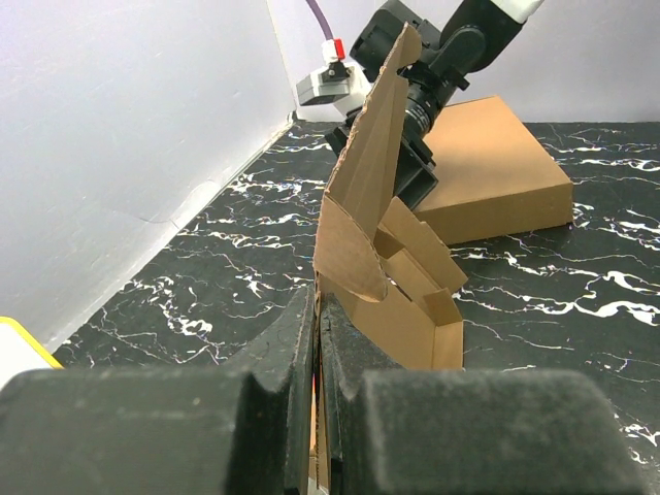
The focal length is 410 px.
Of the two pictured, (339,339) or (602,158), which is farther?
(602,158)

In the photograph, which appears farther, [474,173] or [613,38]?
[613,38]

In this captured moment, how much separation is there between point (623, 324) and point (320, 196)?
0.426 m

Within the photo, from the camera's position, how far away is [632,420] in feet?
1.007

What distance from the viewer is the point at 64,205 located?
54.6 centimetres

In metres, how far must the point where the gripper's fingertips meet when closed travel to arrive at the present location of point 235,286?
0.405

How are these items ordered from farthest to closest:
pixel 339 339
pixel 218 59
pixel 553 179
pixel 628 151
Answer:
pixel 218 59 → pixel 628 151 → pixel 553 179 → pixel 339 339

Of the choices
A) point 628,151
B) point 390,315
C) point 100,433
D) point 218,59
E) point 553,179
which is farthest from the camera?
point 218,59

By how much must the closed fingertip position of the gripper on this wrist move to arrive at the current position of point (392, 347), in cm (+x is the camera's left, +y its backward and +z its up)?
(-5.8, -17.7, -5.9)

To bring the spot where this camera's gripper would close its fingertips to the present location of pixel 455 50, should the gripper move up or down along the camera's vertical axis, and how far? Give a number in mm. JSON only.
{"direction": "up", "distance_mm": 205}

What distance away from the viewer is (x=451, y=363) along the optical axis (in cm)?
36.4

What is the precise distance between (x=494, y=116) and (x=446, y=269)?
11.97 inches

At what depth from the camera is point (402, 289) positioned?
38.2 cm

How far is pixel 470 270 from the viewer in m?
0.459

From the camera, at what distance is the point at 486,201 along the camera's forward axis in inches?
17.85

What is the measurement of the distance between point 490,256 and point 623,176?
221 millimetres

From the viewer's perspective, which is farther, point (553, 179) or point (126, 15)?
point (126, 15)

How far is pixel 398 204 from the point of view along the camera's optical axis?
0.382 meters

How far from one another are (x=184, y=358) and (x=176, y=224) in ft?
0.961

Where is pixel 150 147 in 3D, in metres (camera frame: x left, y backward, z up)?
(0.277, -0.647, 0.165)

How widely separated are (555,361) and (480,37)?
0.296m

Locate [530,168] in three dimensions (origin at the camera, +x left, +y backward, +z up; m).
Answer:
(-0.244, -0.471, 0.096)

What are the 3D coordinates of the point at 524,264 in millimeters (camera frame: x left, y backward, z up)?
(-224, -446, -16)

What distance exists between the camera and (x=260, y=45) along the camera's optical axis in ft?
2.713

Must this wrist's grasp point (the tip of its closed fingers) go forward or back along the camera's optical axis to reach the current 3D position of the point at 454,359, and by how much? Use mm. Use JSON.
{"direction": "forward", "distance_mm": 218}

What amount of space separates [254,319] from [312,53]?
2.017 feet

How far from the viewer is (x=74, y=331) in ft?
1.799
